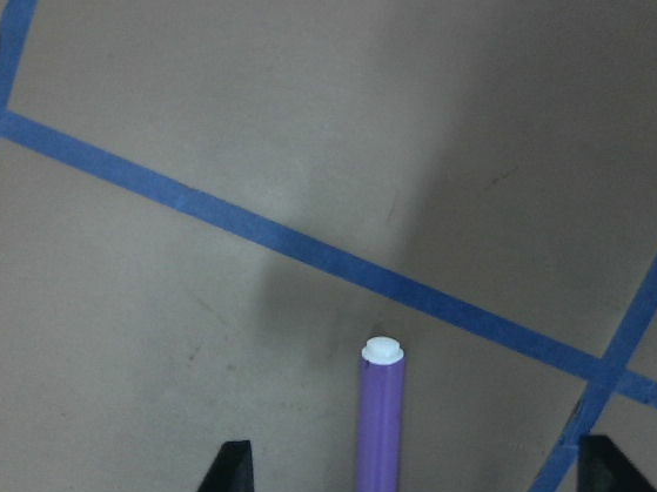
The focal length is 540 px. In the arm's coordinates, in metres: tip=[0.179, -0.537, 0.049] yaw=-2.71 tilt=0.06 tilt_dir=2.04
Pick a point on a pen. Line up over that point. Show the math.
Pen: at (379, 443)
Spot straight below the gripper: (404, 391)
Error right in the image ~ -0.009 m
Error up in the image ~ -0.020 m
Image right, in the arm's axes = (cos(yaw), sin(yaw)) = (cos(-2.71), sin(-2.71)) = (-0.908, -0.418)
Image up, in the arm's axes = (-sin(yaw), cos(yaw)) = (0.418, -0.908)
Move = error right * image right + error up * image up = -0.009 * (-0.908, -0.418) + (-0.020) * (0.418, -0.908) = (0.000, 0.022) m
Target = tip + move = (0.179, -0.537) + (0.000, 0.022) = (0.179, -0.515) m
Distance to move = sqrt(0.000**2 + 0.022**2) = 0.022 m
Lined up to begin with (within 0.02 m)? 0.022 >= 0.02, so no
